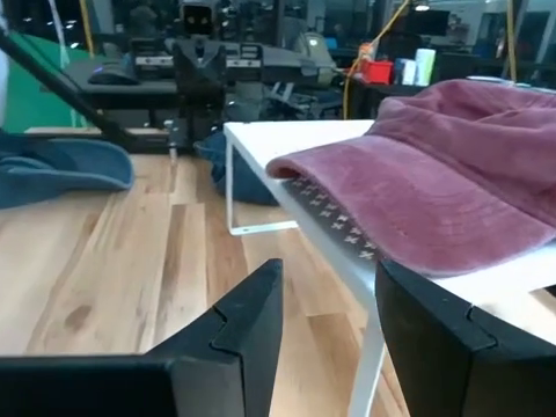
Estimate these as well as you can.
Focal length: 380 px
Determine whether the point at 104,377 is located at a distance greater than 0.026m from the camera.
yes
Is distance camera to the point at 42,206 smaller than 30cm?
no
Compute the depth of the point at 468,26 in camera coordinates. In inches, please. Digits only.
131.9
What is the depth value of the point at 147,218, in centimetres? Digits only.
50.0
